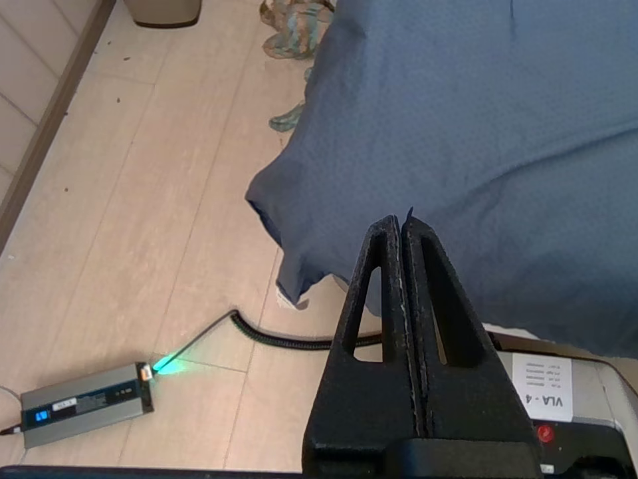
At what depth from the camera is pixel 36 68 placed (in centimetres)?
118.5

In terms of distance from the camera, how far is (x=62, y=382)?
3.590 ft

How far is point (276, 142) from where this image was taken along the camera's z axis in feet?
4.098

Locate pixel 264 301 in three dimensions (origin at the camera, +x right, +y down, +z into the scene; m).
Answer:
(-0.136, 0.156, 1.127)

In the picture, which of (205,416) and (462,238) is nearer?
(462,238)

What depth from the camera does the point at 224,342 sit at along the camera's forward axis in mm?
1102

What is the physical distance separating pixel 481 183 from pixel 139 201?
103.2 cm

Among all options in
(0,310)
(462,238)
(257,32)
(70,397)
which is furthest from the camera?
(257,32)

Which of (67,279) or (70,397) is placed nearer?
(70,397)

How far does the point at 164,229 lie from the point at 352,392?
1.188 meters

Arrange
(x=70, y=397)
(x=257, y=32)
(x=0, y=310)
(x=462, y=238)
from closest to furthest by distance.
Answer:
(x=462, y=238), (x=70, y=397), (x=0, y=310), (x=257, y=32)

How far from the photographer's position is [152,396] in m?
1.073

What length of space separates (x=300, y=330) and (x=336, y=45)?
74.3cm

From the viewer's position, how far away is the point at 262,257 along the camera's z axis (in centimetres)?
116.0

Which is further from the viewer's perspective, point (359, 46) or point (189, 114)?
point (189, 114)

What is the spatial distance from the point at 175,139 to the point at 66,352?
24.12 inches

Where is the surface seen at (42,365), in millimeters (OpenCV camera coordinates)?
(-663, 305, 1108)

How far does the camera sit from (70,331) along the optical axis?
113.0 centimetres

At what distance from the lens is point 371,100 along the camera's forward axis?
1.476ft

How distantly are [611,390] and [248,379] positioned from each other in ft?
2.534

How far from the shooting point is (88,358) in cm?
110.8

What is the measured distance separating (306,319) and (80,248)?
62.2 centimetres

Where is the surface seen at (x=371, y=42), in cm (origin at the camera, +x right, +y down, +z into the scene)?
(5.8, -21.3, 46.6)
